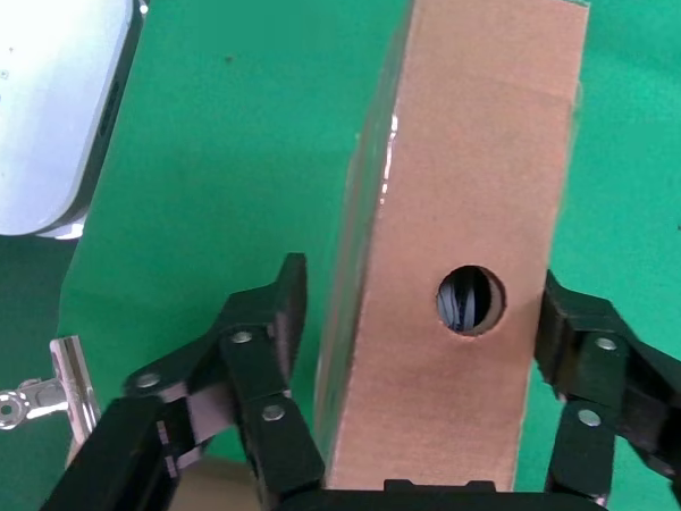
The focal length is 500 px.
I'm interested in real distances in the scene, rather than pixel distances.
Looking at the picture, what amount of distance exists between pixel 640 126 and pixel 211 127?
1.082 ft

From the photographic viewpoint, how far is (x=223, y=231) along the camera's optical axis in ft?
1.182

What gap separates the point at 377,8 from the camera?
361mm

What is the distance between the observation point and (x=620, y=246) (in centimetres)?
36.9

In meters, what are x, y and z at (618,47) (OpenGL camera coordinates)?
(0.221, 0.166, -0.374)

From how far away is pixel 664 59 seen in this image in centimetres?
37.2

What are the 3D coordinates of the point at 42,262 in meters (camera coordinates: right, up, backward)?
(-0.235, -0.006, -0.413)

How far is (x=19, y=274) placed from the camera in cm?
41.4

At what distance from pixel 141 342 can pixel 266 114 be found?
0.184m

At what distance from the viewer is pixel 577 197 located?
37.0 centimetres

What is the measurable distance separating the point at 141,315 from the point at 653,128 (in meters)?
0.414

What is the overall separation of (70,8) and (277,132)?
0.185 m

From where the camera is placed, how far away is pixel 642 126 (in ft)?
1.218

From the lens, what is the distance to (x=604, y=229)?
369 millimetres

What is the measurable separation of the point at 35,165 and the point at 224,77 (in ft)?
0.514

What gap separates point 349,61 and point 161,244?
0.188 metres

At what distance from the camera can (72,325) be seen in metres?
0.366

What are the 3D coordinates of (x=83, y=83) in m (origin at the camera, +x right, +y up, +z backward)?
(-0.190, 0.128, -0.385)
